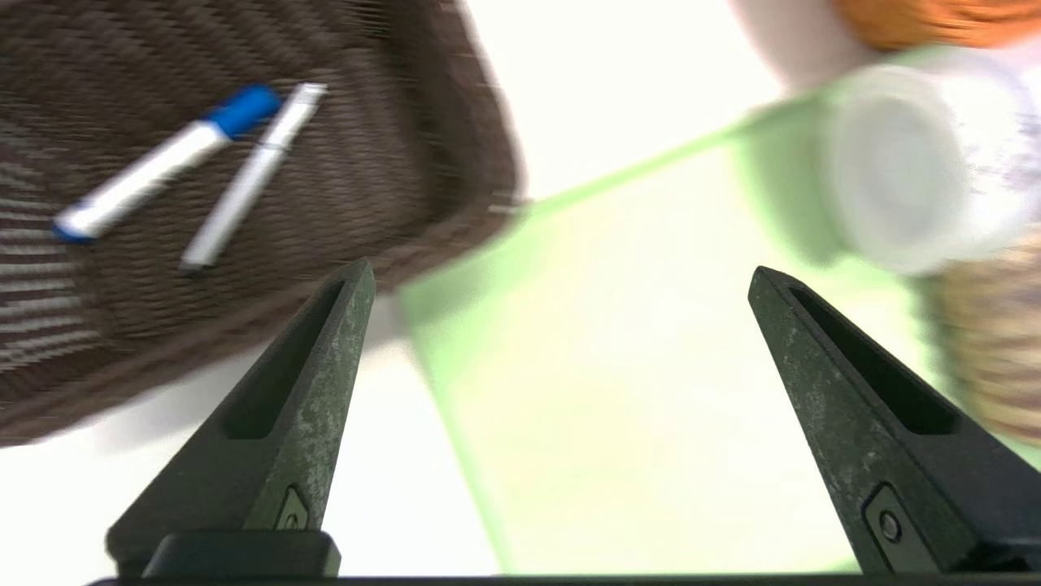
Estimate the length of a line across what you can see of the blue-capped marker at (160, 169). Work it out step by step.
Actual size ≈ 15.5 cm
Edges: (60, 238), (273, 92)
Size in the image = √((273 - 60)² + (238 - 92)²) = 258 px
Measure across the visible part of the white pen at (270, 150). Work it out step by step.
Actual size ≈ 13.8 cm
Edges: (190, 270), (316, 83)
Size in the image = √((316 - 190)² + (270 - 83)²) = 225 px
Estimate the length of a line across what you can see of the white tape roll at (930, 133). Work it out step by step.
Actual size ≈ 10.7 cm
Edges: (929, 47), (944, 265)
Size in the image = √((944 - 929)² + (265 - 47)²) = 219 px
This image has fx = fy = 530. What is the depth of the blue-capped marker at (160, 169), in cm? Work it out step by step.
Distance from the camera = focal length × actual size / size in the image = 530 × 15.5 / 258 = 31.8 cm
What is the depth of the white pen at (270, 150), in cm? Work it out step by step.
Distance from the camera = focal length × actual size / size in the image = 530 × 13.8 / 225 = 32.5 cm
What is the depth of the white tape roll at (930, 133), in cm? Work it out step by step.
Distance from the camera = focal length × actual size / size in the image = 530 × 10.7 / 219 = 25.9 cm
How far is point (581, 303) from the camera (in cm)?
32.0
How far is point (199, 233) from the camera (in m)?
0.319
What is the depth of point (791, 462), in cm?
30.5
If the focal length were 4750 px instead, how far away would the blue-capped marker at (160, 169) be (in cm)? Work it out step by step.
Distance from the camera = focal length × actual size / size in the image = 4750 × 15.5 / 258 = 285.4 cm
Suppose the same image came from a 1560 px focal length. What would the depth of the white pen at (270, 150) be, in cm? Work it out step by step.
Distance from the camera = focal length × actual size / size in the image = 1560 × 13.8 / 225 = 95.7 cm
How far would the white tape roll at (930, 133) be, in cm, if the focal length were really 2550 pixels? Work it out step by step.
Distance from the camera = focal length × actual size / size in the image = 2550 × 10.7 / 219 = 124.6 cm
